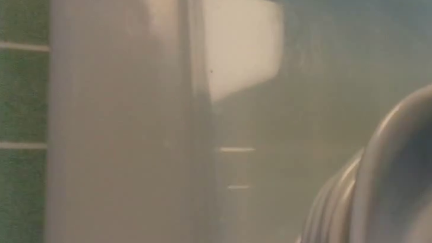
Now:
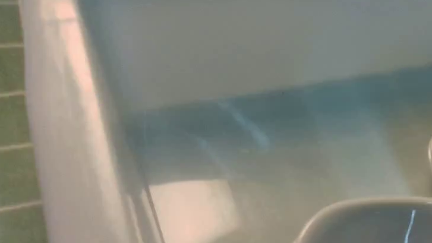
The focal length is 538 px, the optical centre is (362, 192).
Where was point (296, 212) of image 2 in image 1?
[373, 72]
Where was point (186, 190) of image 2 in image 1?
[245, 3]
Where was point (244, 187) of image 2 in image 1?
[317, 21]
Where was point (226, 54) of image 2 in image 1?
out of view
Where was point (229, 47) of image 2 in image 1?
out of view
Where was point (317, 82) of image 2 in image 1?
out of view
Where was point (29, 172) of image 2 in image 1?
out of view
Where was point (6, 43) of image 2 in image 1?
out of view
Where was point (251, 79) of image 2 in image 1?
out of view
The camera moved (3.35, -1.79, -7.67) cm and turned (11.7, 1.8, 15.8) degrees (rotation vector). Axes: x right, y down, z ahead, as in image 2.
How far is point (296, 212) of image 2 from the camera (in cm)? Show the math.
Match in image 1: (373, 72)
Lens distortion: small
Corrected for the turn = (373, 72) rotated by (-11.7, -1.8, -15.8) degrees = (339, 186)
Shift in x = 339 − 296 = 43 px
Pixels from centre = 339 − 362 = -23 px
Depth = (focal length × move right − pixels from centre × move ahead) ÷ shift = (538 × 3.35 − (-23) × (-7.67)) ÷ 43 = (1802.3 − 176.41) ÷ 43 = 1625.89 ÷ 43 = 37.8 cm
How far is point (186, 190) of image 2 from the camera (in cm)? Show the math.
Match in image 1: (245, 3)
Lens distortion: small
Corrected for the turn = (245, 3) rotated by (-11.7, -1.8, -15.8) degrees = (202, 157)
Shift in y = 157 − 190 = -33 px
Pixels from centre = 157 − 192 = -35 px
Depth = (focal length × move down − pixels from centre × move ahead) ÷ shift = (538 × (-1.79) − (-35) × (-7.67)) ÷ (-33) = (-963.02 − 268.45) ÷ (-33) = -1231.47 ÷ (-33) = 37.3 cm
